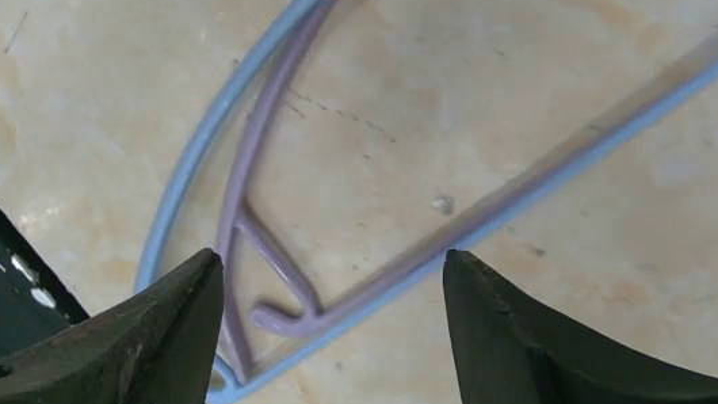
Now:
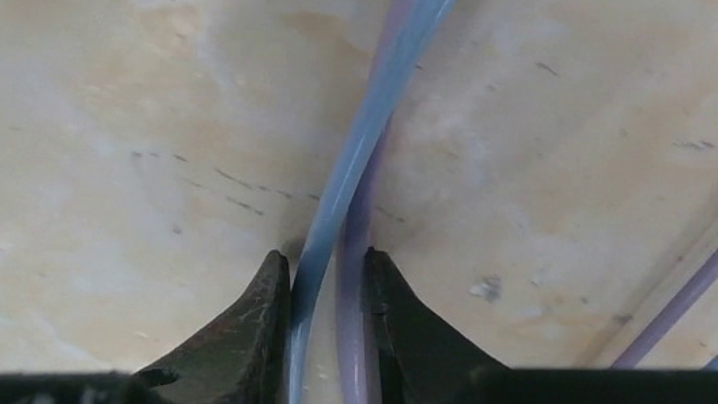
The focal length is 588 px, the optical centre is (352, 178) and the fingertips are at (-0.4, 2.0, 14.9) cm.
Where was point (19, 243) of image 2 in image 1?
[150, 107]
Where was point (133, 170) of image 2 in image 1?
[229, 70]
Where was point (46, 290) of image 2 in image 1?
[157, 140]
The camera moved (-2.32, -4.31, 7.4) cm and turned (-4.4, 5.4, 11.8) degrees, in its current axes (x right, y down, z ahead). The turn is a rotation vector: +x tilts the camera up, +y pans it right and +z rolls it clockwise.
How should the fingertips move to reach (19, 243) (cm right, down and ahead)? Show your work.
In image 1: (150, 107)
Lens distortion: small
Without the rotation = (150, 107) rotated by (4.4, -5.4, -11.8) degrees = (68, 108)
Parallax in y = 108 − 243 = -135 px
Pixels from centre = 108 − 178 = -70 px
Depth = (focal length × move down − pixels from centre × move ahead) / parallax = (588 × (-4.31) − (-70) × 7.4) / (-135) = (-2534.28 − (-518)) / (-135) = -2016.28 / (-135) = 14.9 cm
Right of the camera = (x − centre x) × depth / focal length = (19 − 352) × 14.9 / 588 = -8.4 cm
Down from the camera = (y − centre y) × depth / focal length = (243 − 178) × 14.9 / 588 = 1.6 cm
From the fingertips = (right, down, depth) − fingertips = (-8.4, 1.6, 14.9) − (-0.4, 2.0, 14.9) = (-8.0, -0.4, 0.0) cm
Between the fingers? no
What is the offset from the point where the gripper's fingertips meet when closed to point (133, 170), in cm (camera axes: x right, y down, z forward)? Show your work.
In image 1: (229, 70)
Lens distortion: small
Without the rotation = (229, 70) rotated by (4.4, -5.4, -11.8) degrees = (142, 54)
Parallax in y = 54 − 170 = -116 px
Pixels from centre = 54 − 178 = -124 px
Depth = (focal length × move down − pixels from centre × move ahead) / parallax = (588 × (-4.31) − (-124) × 7.4) / (-116) = (-2534.28 − (-917.6)) / (-116) = -1616.68 / (-116) = 13.9 cm
Right of the camera = (x − centre x) × depth / focal length = (133 − 352) × 13.9 / 588 = -5.2 cm
Down from the camera = (y − centre y) × depth / focal length = (170 − 178) × 13.9 / 588 = -0.2 cm
From the fingertips = (right, down, depth) − fingertips = (-5.2, -0.2, 13.9) − (-0.4, 2.0, 14.9) = (-4.8, -2.2, -1.0) cm
Between the fingers? no
